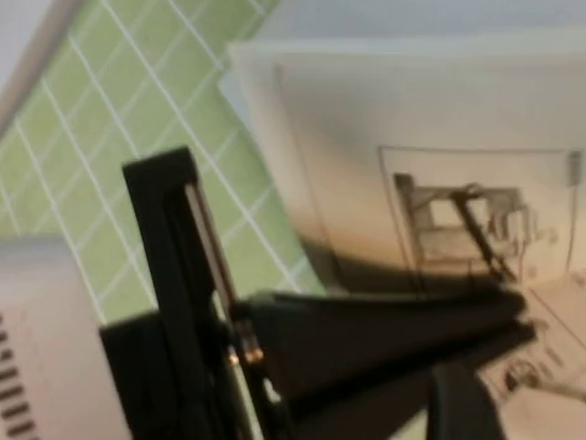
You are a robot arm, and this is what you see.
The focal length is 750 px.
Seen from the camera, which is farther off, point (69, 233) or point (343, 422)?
point (69, 233)
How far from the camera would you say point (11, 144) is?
about 58.0 cm
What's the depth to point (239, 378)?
about 18.4 cm
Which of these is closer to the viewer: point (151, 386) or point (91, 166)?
point (151, 386)
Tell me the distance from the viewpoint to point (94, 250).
about 47.8 cm
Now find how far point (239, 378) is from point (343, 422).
about 2.7 cm
